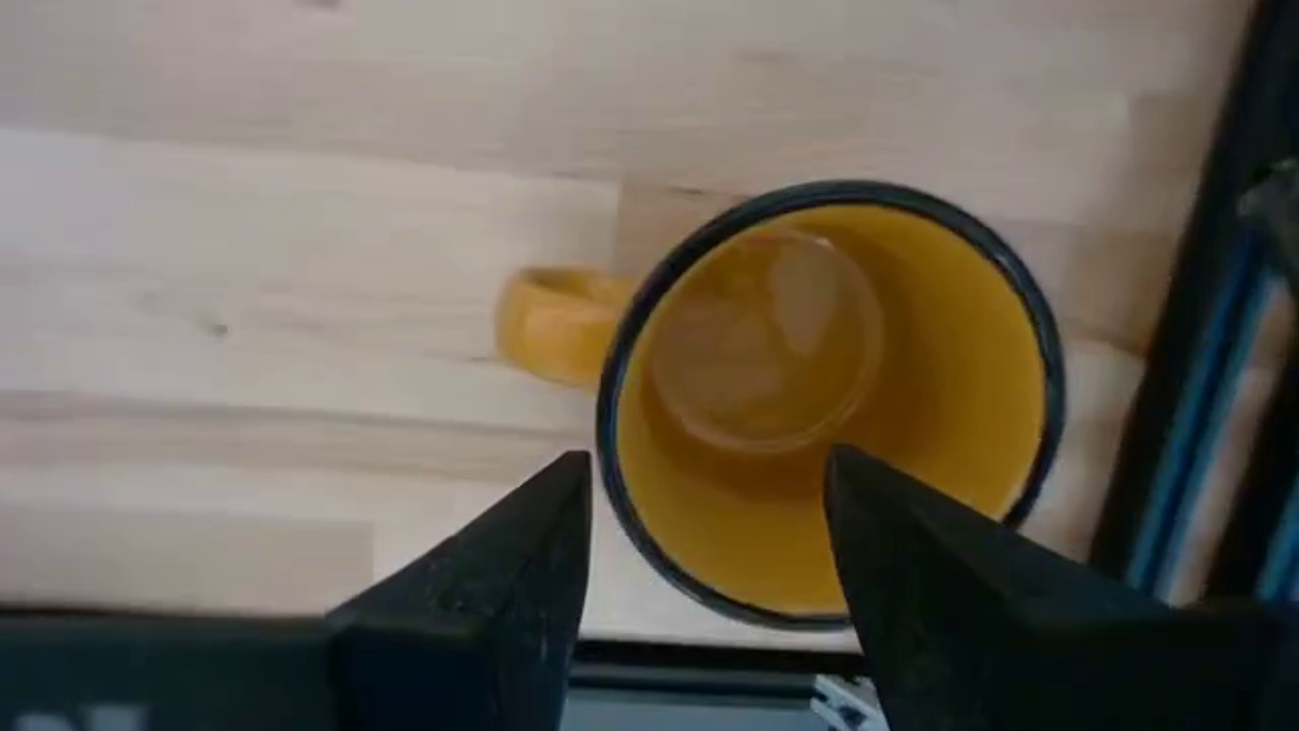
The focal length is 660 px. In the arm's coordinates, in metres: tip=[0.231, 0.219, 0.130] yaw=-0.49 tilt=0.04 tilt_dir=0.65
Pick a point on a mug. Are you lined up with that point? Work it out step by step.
Mug: pixel (841, 321)
Where the gripper would land: (673, 300)
Offset right in the picture ≈ 0.061 m
Offset up in the picture ≈ -0.007 m
Picture right, in the arm's axes = (cos(yaw), sin(yaw)) = (cos(-0.49), sin(-0.49)) = (0.882, -0.471)
Picture up, in the arm's axes = (-sin(yaw), cos(yaw)) = (0.471, 0.882)
Move = offset right × picture right + offset up × picture up = 0.061 × (0.882, -0.471) + (-0.007) × (0.471, 0.882) = (0.051, -0.035) m
Target = tip + move = (0.231, 0.219) + (0.051, -0.035) = (0.282, 0.184) m
Length of the move = √(0.051² + (-0.035)²) = 0.062 m
Lined up (within 0.02 m)? 0.062 ≥ 0.02, so no
